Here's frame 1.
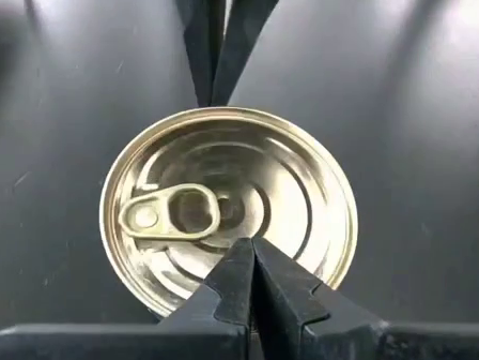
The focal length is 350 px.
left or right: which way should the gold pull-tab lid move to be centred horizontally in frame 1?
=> right
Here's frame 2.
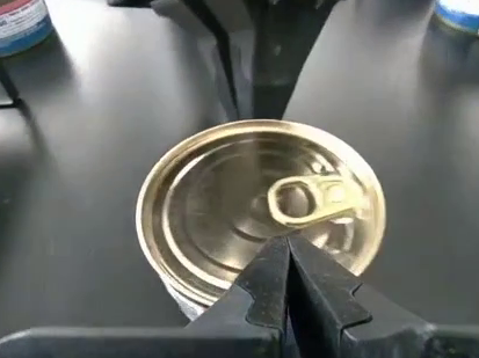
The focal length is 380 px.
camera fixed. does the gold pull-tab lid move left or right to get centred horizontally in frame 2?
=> left
